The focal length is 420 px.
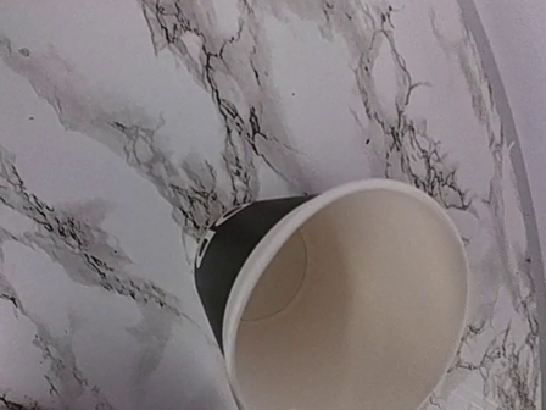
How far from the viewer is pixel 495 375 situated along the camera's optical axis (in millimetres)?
318

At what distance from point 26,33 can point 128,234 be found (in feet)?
0.374

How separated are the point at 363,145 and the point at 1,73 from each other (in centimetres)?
20.1

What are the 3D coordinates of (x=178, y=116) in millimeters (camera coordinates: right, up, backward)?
(-46, 44, -202)

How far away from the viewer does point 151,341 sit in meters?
0.203

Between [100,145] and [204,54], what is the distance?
0.070m

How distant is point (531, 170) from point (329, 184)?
21.4 cm

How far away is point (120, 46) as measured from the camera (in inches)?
7.37

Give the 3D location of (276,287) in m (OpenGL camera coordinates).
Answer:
(0.002, -0.038, -0.190)

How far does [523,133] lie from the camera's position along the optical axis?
12.36 inches

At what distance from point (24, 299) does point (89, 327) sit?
0.118ft

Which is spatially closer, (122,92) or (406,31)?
(122,92)

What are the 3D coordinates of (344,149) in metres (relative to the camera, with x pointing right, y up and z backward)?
(0.041, 0.032, -0.239)

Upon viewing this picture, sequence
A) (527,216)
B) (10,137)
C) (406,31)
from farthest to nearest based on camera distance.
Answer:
1. (527,216)
2. (406,31)
3. (10,137)

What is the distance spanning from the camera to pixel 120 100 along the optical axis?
19.0 centimetres

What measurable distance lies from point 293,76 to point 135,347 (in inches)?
6.58

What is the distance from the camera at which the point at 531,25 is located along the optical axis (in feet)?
0.858

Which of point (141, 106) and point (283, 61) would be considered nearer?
point (141, 106)

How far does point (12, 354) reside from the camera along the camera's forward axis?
175 mm

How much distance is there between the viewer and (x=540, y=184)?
320mm

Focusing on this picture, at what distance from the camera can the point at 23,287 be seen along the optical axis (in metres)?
0.177

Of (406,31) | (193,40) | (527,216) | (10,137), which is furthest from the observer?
(527,216)
